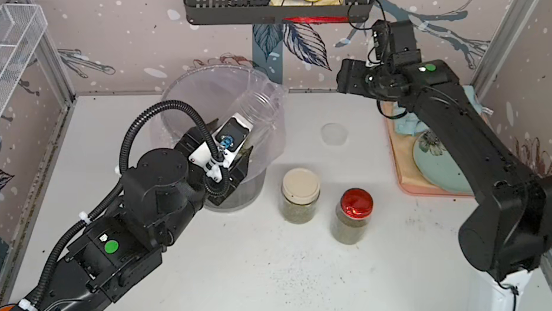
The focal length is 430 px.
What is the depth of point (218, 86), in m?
0.961
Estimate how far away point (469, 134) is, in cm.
57.6
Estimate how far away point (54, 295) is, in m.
0.449
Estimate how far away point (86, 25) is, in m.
1.118
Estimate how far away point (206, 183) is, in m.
0.569
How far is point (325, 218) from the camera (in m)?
0.979
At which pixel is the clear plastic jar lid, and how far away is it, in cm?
(333, 134), 115.4 cm
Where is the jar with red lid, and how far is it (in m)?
(354, 205), 0.855 m
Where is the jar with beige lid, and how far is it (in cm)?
(300, 186), 91.0 cm
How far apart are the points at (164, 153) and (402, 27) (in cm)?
44.6
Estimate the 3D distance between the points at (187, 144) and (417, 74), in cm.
36.1
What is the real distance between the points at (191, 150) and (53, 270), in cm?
21.3
